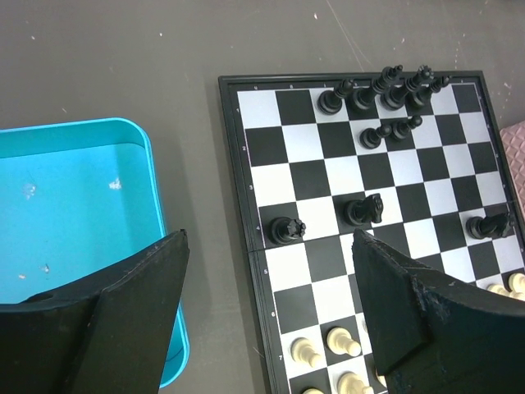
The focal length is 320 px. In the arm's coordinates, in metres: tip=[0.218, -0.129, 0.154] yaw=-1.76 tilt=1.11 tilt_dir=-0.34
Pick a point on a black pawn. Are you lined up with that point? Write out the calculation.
Black pawn: at (392, 98)
Spot straight below the gripper: (225, 252)
Gap right in the image ≈ 0.159 m
Gap up in the image ≈ 0.152 m
Image right, in the arm's axes = (cos(yaw), sin(yaw)) = (cos(-1.76), sin(-1.76)) = (-0.188, -0.982)
Image up, in the arm's axes = (-sin(yaw), cos(yaw)) = (0.982, -0.188)
Move = gap right × image right + gap up × image up = 0.159 × (-0.188, -0.982) + 0.152 × (0.982, -0.188) = (0.119, -0.185) m
Target = tip + move = (0.218, -0.129) + (0.119, -0.185) = (0.337, -0.314) m
Length of the move = √(0.119² + (-0.185)²) = 0.220 m
Lined up (within 0.02 m)? 0.220 ≥ 0.02, so no
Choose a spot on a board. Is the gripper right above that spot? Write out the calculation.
Board: at (301, 163)
Spot straight below the gripper: (225, 252)
Gap right in the image ≈ 0.064 m
Gap up in the image ≈ 0.079 m
Image right, in the arm's axes = (cos(yaw), sin(yaw)) = (cos(-1.76), sin(-1.76)) = (-0.188, -0.982)
Image up, in the arm's axes = (-sin(yaw), cos(yaw)) = (0.982, -0.188)
Move = gap right × image right + gap up × image up = 0.064 × (-0.188, -0.982) + 0.079 × (0.982, -0.188) = (0.066, -0.078) m
Target = tip + move = (0.218, -0.129) + (0.066, -0.078) = (0.284, -0.207) m
Length of the move = √(0.066² + (-0.078)²) = 0.102 m
Lined up (within 0.02 m)? 0.102 ≥ 0.02, so no
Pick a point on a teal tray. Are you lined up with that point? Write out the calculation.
Teal tray: at (80, 201)
Spot straight below the gripper: (225, 252)
Gap right in the image ≈ -0.119 m
Gap up in the image ≈ 0.038 m
Image right, in the arm's axes = (cos(yaw), sin(yaw)) = (cos(-1.76), sin(-1.76)) = (-0.188, -0.982)
Image up, in the arm's axes = (-sin(yaw), cos(yaw)) = (0.982, -0.188)
Move = gap right × image right + gap up × image up = -0.119 × (-0.188, -0.982) + 0.038 × (0.982, -0.188) = (0.060, 0.110) m
Target = tip + move = (0.218, -0.129) + (0.060, 0.110) = (0.278, -0.019) m
Length of the move = √(0.060² + 0.110²) = 0.125 m
Lined up (within 0.02 m)? 0.125 ≥ 0.02, so no
